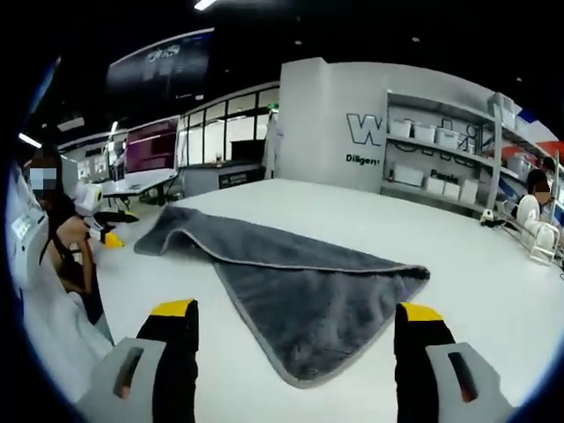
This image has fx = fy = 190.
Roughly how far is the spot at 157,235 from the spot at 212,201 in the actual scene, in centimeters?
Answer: It's about 36.0 centimeters.
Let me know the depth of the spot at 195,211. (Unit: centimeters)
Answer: Depth: 50.9 centimeters.
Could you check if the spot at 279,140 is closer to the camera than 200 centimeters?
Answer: nope
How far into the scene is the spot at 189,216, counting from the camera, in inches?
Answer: 19.3 inches or so.
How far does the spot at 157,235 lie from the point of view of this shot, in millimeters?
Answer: Approximately 399 millimeters.
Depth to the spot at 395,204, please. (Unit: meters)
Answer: Approximately 0.851 meters.
